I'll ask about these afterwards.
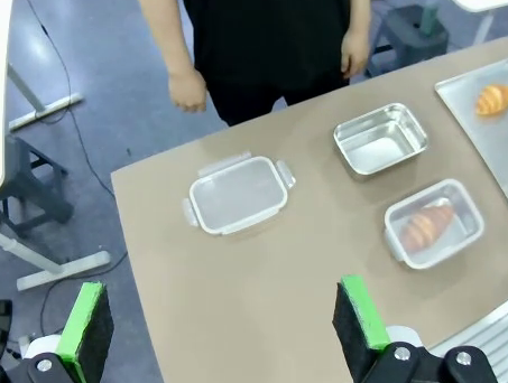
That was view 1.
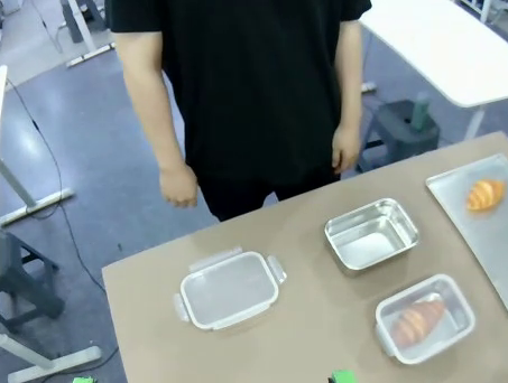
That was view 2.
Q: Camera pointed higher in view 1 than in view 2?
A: no
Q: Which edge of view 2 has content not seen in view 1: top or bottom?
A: top
